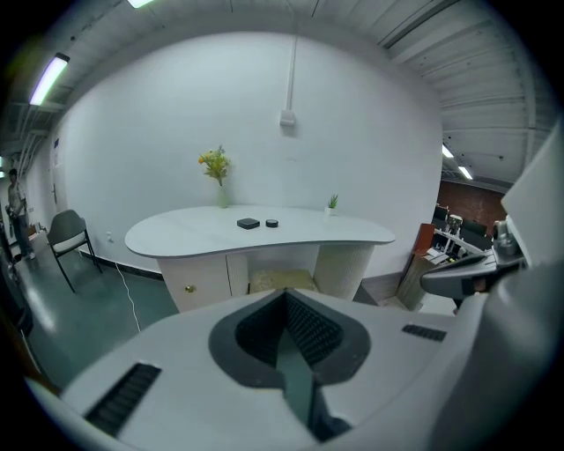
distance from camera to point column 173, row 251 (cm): 30.3
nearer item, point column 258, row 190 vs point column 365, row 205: point column 258, row 190
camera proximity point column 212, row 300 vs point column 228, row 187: point column 212, row 300
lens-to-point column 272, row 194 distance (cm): 89.0
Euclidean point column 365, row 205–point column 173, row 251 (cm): 124.0
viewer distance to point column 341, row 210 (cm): 99.2
